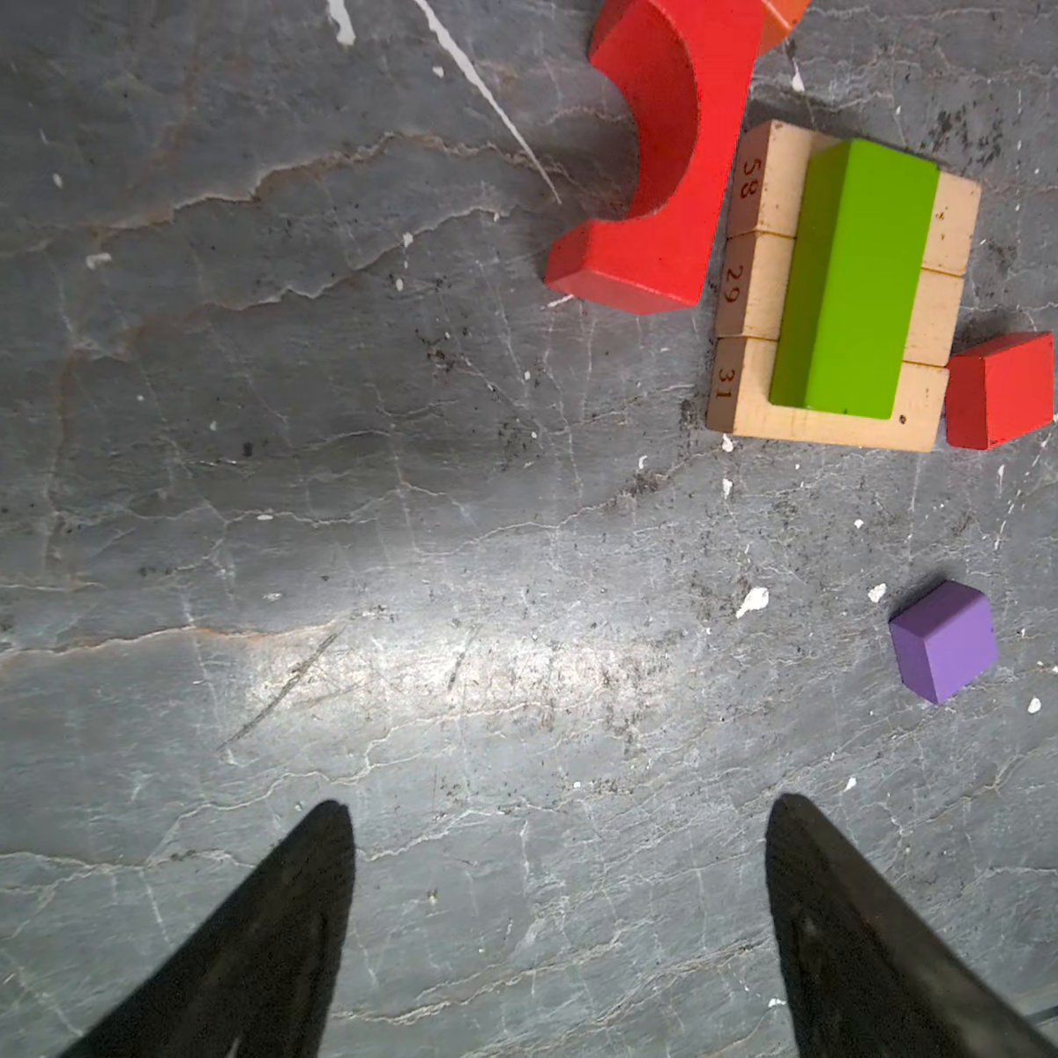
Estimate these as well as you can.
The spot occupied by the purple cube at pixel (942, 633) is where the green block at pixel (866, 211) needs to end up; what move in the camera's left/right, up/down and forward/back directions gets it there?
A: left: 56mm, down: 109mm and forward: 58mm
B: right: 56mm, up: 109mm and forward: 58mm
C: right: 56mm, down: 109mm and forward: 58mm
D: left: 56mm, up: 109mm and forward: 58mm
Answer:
C: right: 56mm, down: 109mm and forward: 58mm
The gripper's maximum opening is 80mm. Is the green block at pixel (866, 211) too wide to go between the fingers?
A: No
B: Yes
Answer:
A: No
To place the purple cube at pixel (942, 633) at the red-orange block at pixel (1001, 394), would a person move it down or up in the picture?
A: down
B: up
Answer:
B: up
